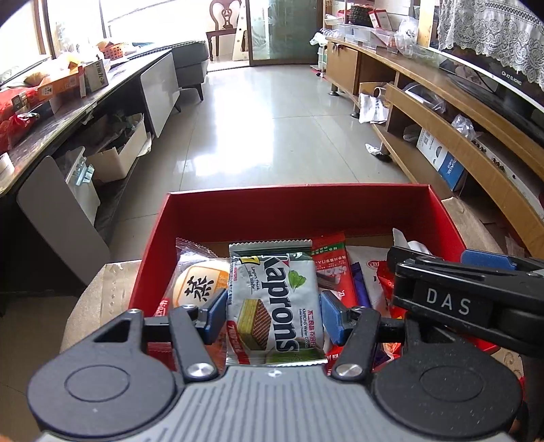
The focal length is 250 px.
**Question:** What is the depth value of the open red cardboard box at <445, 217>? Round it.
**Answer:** About 20 centimeters

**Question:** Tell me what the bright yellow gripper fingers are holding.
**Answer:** The gripper fingers are black, not yellow, and they are holding a packaged snack.

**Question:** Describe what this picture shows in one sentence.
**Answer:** A black gripper holds a packaged snack over an open container of other packaged goods, in a room with a shiny tiled floor and cluttered furniture along both sides.

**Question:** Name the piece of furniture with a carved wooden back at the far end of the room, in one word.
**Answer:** Chair

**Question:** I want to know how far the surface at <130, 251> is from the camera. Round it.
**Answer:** About 61 centimeters

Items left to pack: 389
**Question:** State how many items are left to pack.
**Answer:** There are 389 items left to pack.

